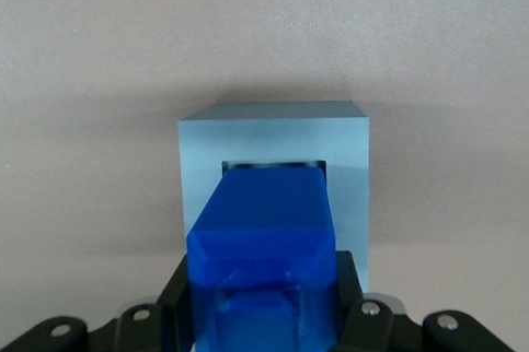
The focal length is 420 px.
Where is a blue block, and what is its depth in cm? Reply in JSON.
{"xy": [262, 245], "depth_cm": 13.1}
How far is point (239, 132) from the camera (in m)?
0.201
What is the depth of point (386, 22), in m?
0.269
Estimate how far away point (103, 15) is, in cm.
27.1
